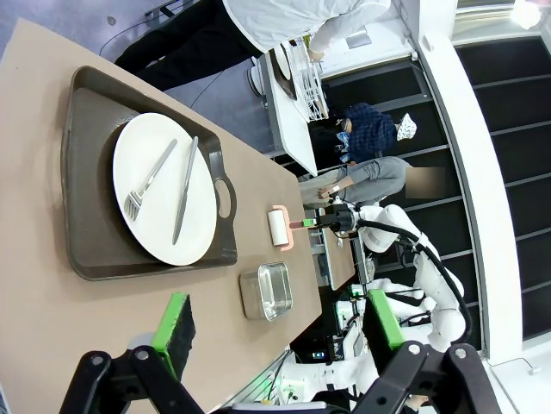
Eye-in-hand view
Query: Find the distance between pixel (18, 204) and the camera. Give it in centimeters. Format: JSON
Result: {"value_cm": 25.7}
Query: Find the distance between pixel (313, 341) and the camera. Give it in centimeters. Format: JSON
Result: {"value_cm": 217.6}
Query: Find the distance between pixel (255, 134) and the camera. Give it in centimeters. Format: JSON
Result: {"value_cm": 300.9}
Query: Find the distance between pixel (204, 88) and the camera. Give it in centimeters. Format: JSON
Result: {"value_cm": 226.2}
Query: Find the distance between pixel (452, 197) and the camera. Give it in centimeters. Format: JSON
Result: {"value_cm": 413.0}
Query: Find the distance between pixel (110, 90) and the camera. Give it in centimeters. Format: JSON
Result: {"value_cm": 40.0}
